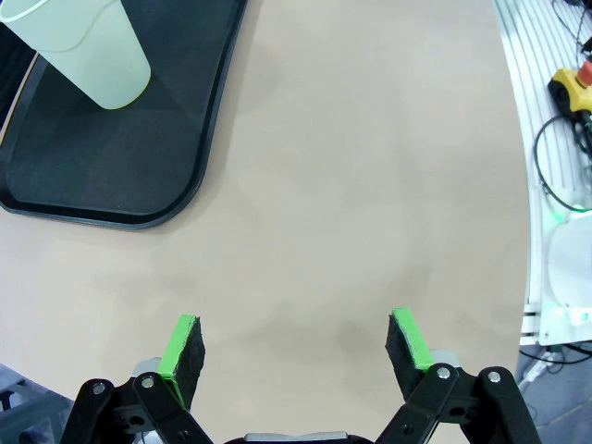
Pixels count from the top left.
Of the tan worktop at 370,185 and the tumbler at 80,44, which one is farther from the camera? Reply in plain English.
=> The tan worktop is farther.
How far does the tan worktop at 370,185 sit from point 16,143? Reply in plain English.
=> Close to 38.5 centimetres.
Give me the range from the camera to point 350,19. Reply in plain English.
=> Close to 30.7 centimetres.
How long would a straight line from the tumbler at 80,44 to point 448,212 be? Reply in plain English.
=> Roughly 32.6 centimetres in a straight line.
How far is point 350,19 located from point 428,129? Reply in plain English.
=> The distance is about 14.8 centimetres.
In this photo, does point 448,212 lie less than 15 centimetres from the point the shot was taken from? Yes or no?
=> no
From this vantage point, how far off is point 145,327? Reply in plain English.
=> Maybe 25.3 centimetres.
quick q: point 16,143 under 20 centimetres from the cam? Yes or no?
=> no
